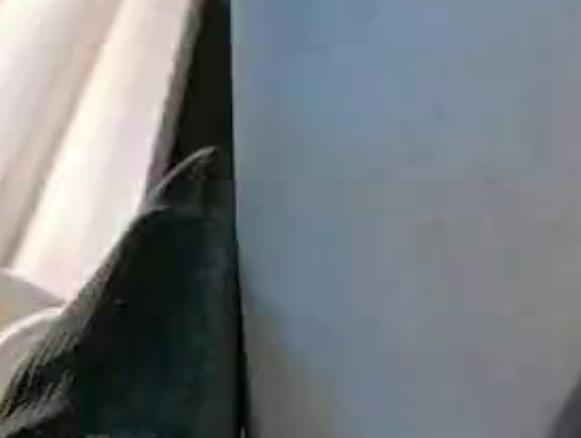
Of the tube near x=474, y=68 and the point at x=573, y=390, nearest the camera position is the tube near x=474, y=68.
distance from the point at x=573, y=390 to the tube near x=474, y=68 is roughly 3.8 cm
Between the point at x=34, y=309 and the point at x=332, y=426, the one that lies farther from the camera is the point at x=34, y=309.
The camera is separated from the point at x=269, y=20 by 6.8 cm.
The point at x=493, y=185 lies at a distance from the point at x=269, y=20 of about 2.3 cm.
